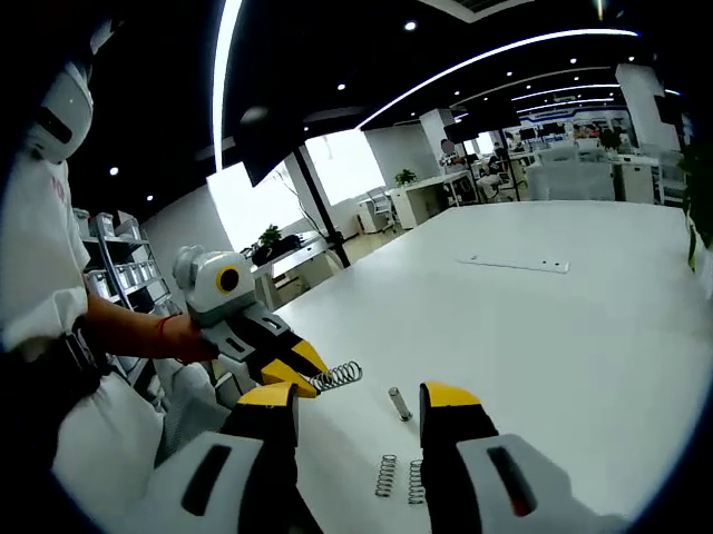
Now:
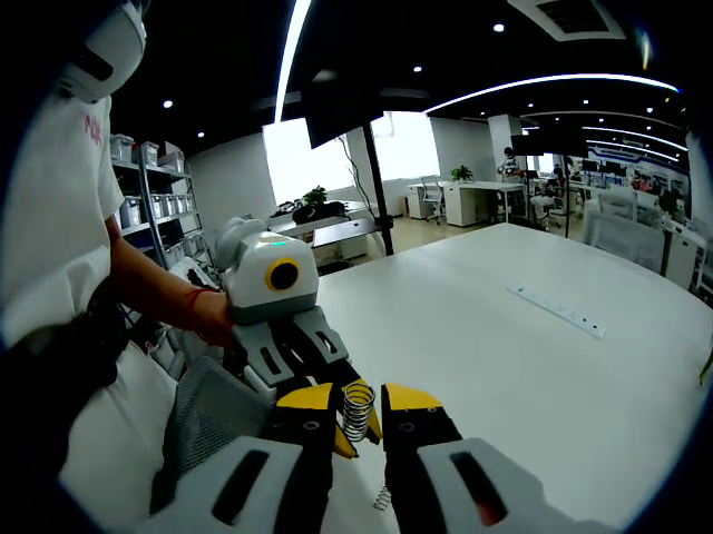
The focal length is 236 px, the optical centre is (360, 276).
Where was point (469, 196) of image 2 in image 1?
[417, 196]
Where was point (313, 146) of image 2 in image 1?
[254, 184]
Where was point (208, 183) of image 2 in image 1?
[166, 245]
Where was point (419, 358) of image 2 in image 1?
[390, 345]
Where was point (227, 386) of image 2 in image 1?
[208, 409]
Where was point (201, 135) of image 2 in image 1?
[150, 198]
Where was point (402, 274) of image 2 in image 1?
[361, 279]
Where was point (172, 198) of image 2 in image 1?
[135, 267]
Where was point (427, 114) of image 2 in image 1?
[360, 128]
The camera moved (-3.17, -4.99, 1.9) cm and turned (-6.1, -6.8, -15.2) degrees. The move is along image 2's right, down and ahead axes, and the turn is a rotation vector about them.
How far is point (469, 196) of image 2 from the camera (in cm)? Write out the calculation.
In image 1: (417, 196)
Lens distortion: too large to triangulate
Depth by eye ≈ 356.4 cm
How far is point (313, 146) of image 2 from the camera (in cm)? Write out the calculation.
In image 1: (254, 184)
Lens distortion: too large to triangulate
Depth by eye ≈ 104.7 cm
